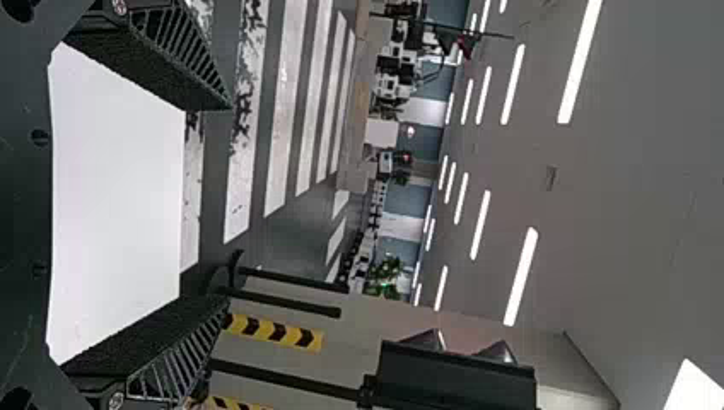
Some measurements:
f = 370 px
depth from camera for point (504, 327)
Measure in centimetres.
301.0 centimetres
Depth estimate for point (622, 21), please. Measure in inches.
118.4 inches
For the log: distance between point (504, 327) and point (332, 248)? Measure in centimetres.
492.0 centimetres
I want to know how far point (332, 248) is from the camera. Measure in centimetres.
759.7 centimetres
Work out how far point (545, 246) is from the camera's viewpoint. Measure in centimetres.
371.9 centimetres
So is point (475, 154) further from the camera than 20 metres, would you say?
no
